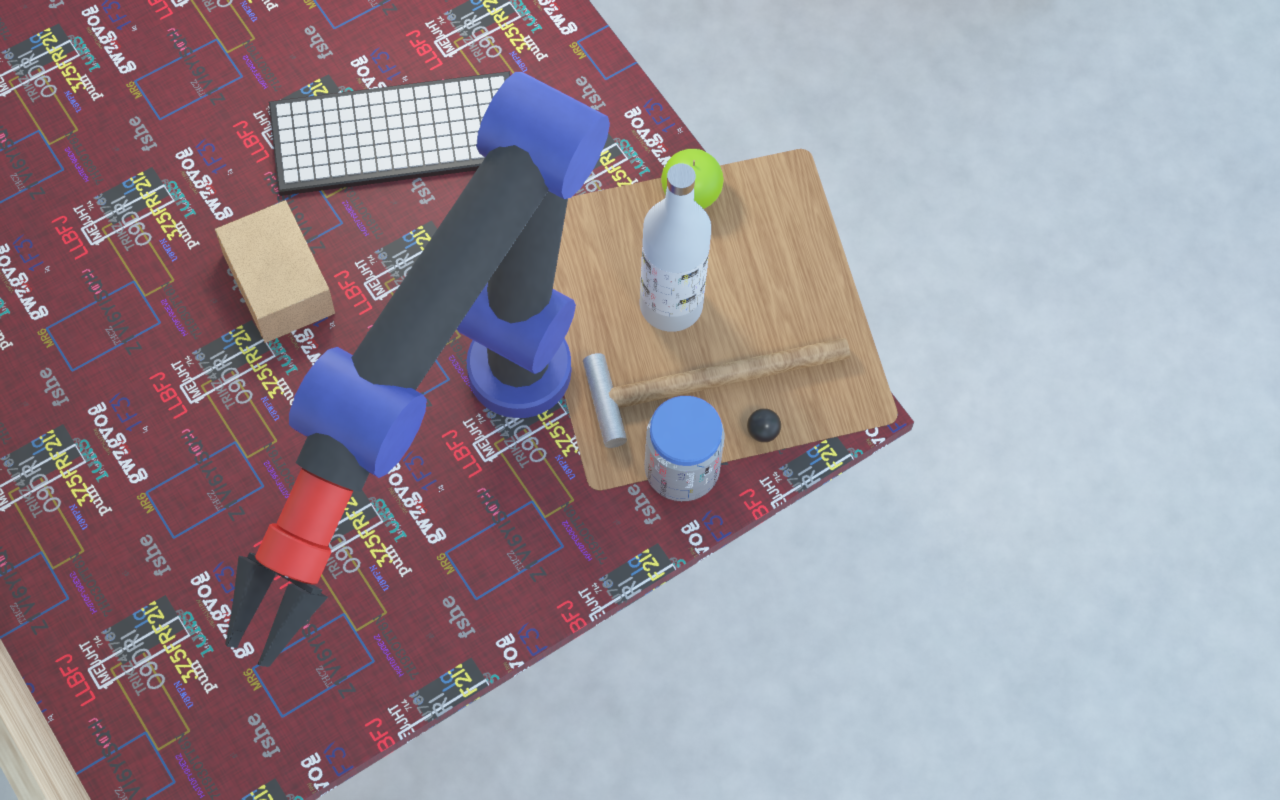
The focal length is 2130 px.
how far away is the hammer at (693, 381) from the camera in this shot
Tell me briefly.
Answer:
2.47 metres or so.
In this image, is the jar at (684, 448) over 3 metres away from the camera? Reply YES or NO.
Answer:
NO
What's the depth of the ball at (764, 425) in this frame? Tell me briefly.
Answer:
Approximately 2.44 metres.
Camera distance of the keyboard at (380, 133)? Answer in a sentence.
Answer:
I'd say 2.61 metres.
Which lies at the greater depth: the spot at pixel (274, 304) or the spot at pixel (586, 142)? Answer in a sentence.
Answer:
The spot at pixel (274, 304) is more distant.
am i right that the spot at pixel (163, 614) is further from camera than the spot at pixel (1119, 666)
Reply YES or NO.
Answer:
NO
